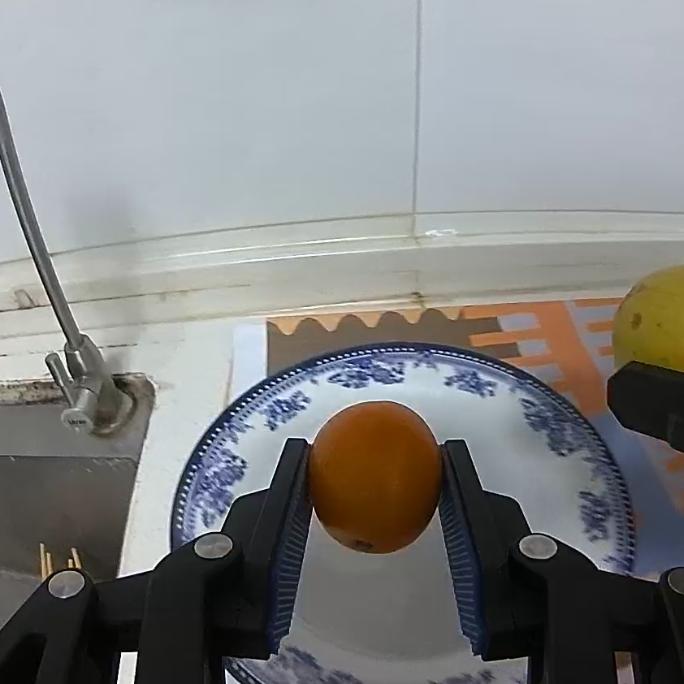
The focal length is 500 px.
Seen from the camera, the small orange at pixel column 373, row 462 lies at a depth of 0.10 meters.
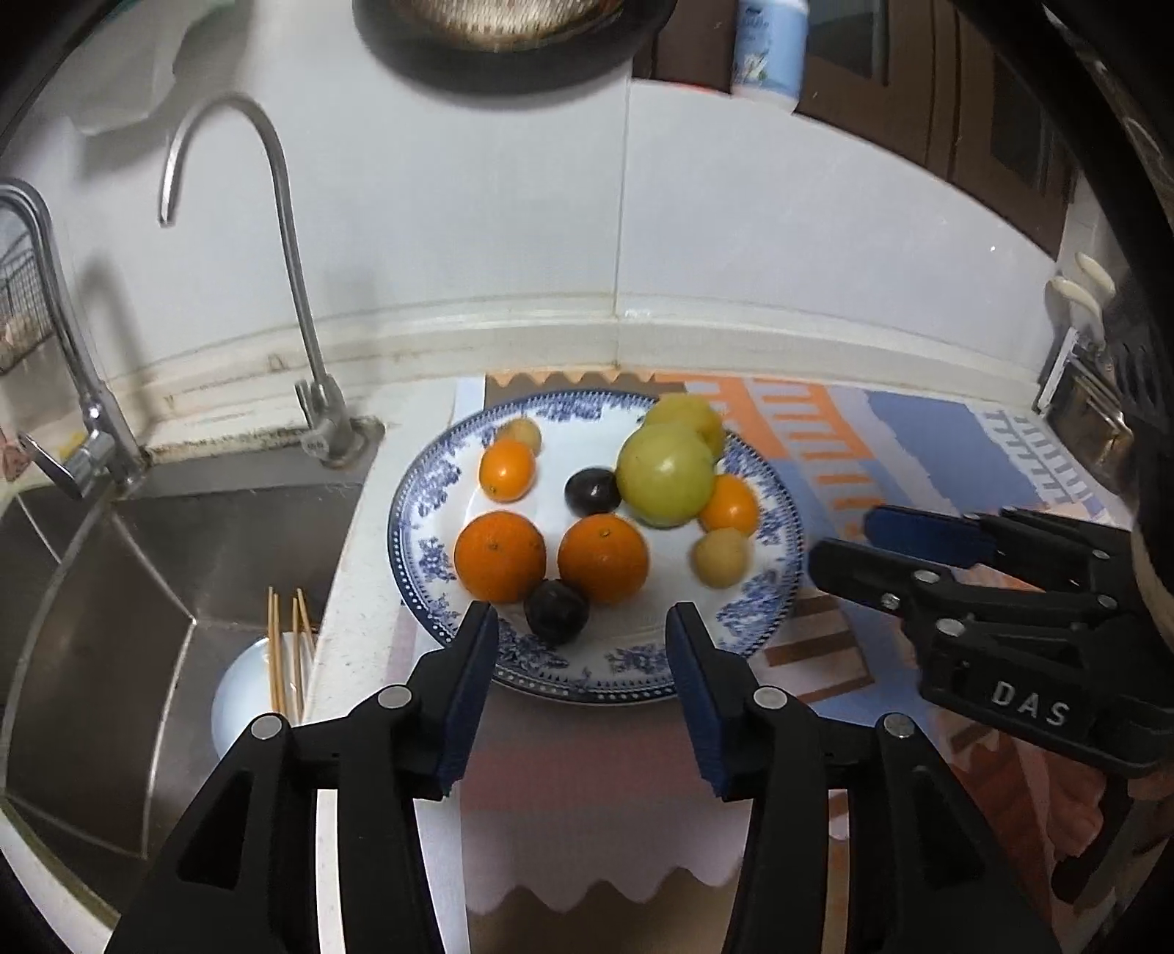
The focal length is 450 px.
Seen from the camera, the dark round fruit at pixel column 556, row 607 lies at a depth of 0.17 meters.
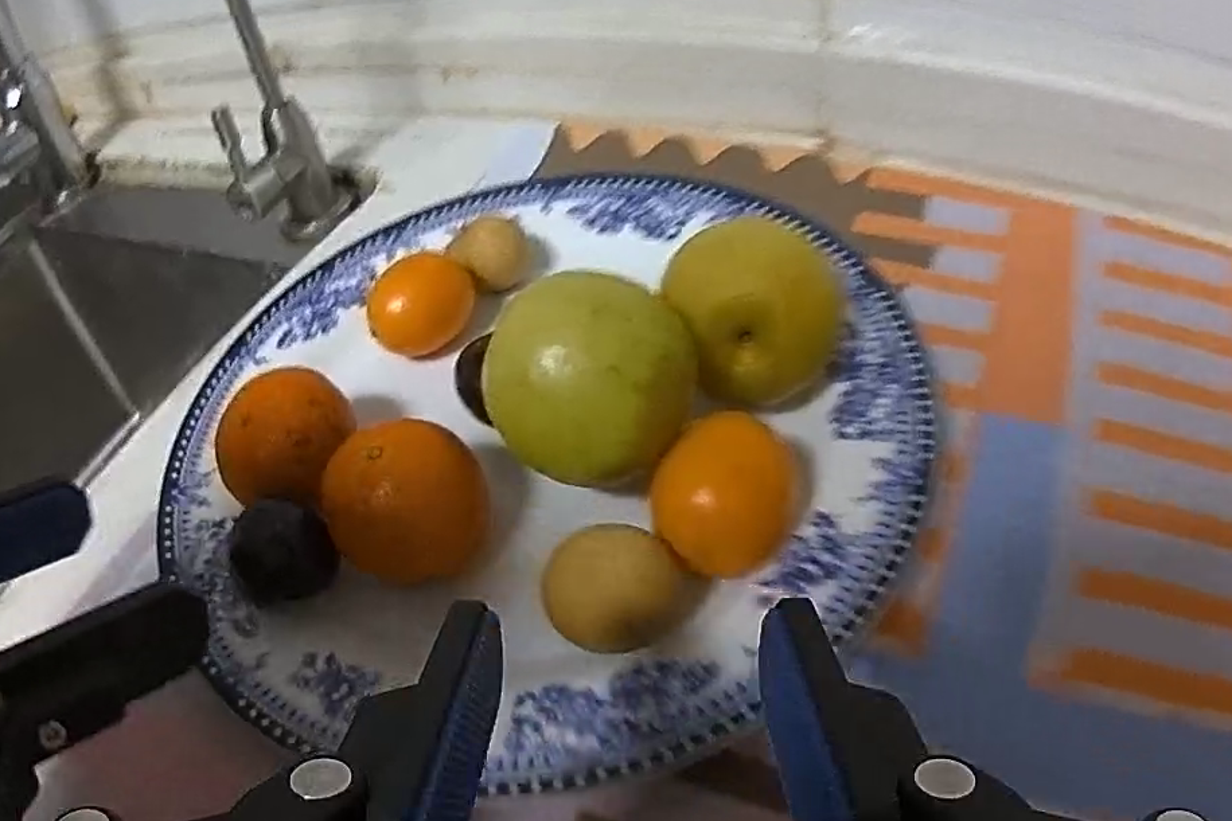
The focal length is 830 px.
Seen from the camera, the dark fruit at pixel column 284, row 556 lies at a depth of 0.18 meters.
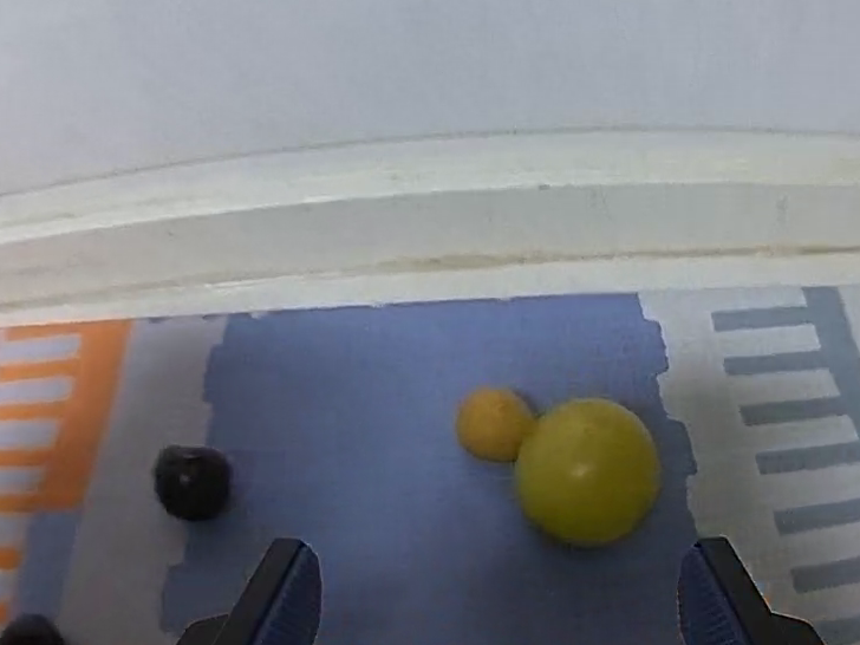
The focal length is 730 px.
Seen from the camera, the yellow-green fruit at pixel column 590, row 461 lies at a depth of 0.23 meters.
